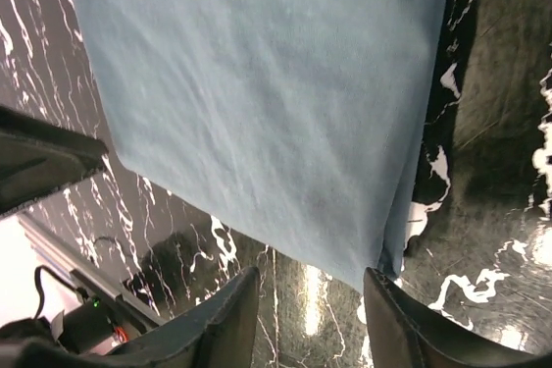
**distance left right from fingers to the cloth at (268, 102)? Roughly is fine.**
2 centimeters to the left

**How far must the jaws travel forward to reach the level of the cloth? Roughly is fine.**
8 centimeters

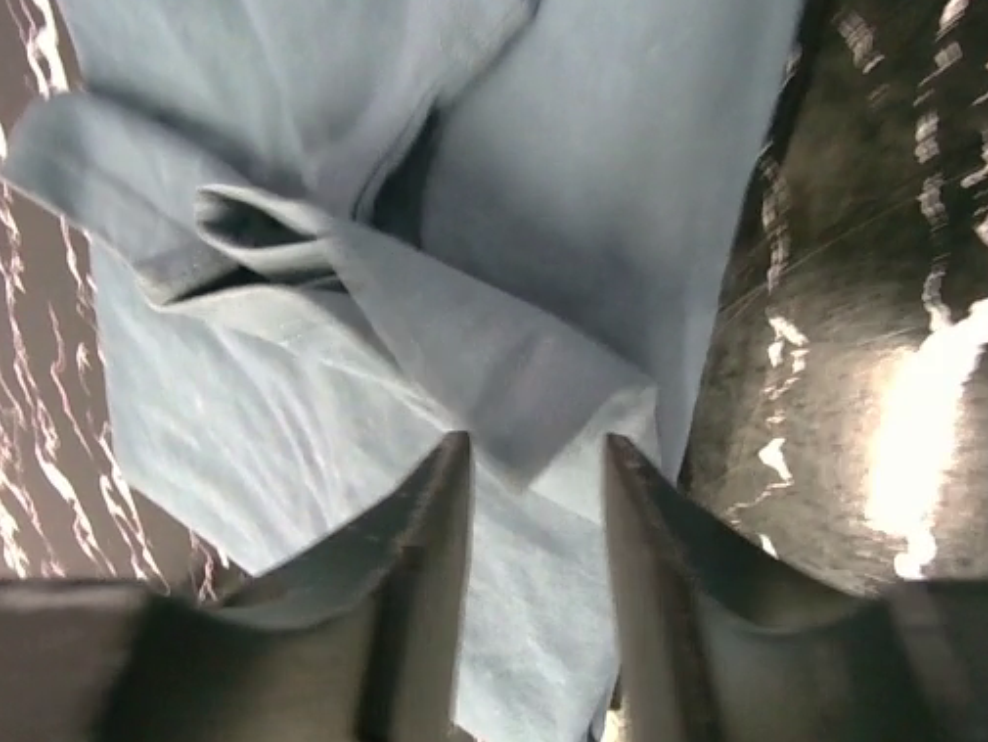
**distance left right from fingers to the grey cloth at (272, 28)? Roughly is fine.**
7 centimeters to the left

**How far must the jaws travel forward to reach the level of the grey cloth? Roughly is fine.**
12 centimeters

